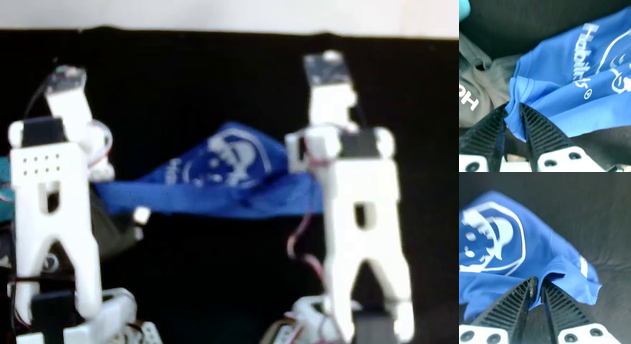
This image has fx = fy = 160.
I'm wondering how far the spot at 477,158 is from the spot at 491,23. [centimeters]
16.3

Based on this photo, what's the distance between the spot at 514,49 and the spot at 486,125, in centimeters?
12.3

At what distance from the camera does the spot at 486,125 appear, in centimeters?
9.9

